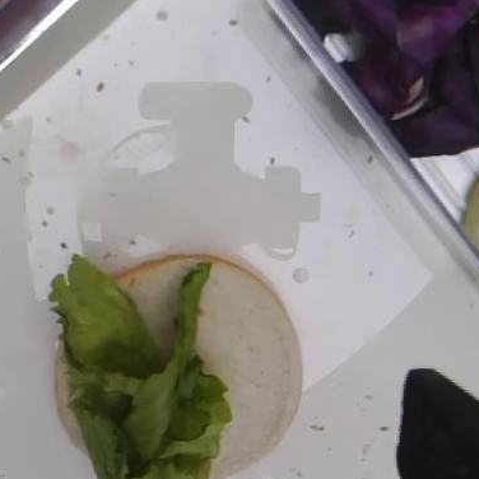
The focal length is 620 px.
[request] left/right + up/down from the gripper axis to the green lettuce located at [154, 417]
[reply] 1.2 centimetres to the left, 5.8 centimetres down
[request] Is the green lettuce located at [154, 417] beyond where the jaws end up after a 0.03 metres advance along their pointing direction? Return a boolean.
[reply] true
